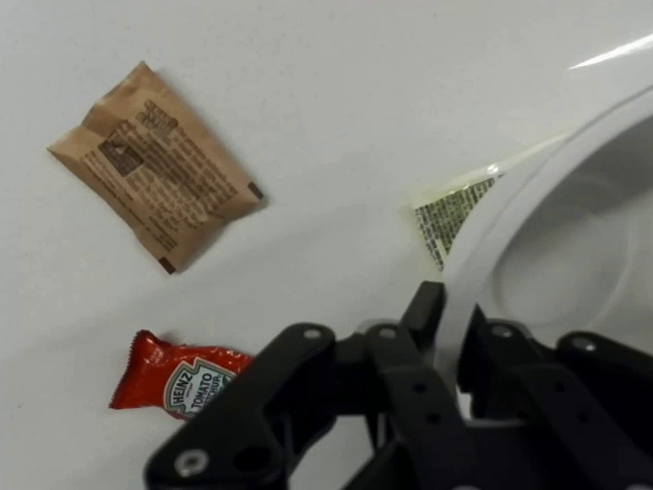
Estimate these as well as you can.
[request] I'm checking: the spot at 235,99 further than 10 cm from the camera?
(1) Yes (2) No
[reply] 1
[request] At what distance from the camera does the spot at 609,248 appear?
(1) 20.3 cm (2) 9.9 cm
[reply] 1
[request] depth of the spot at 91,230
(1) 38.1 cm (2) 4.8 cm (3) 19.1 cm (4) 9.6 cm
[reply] 3
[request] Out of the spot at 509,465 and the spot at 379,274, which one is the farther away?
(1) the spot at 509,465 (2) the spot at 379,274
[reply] 2
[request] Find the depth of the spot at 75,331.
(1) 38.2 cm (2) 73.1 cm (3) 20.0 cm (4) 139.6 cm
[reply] 3
